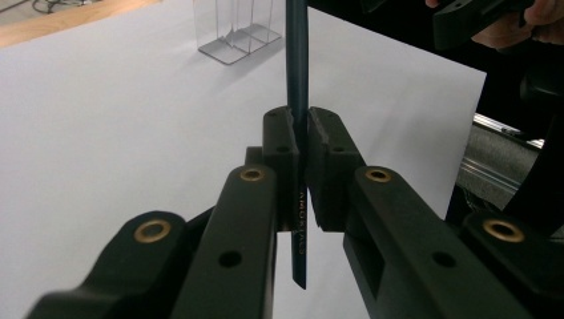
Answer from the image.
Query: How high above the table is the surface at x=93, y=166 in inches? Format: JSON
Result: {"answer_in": 0.0}
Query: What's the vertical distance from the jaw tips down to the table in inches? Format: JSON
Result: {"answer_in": 5.1}
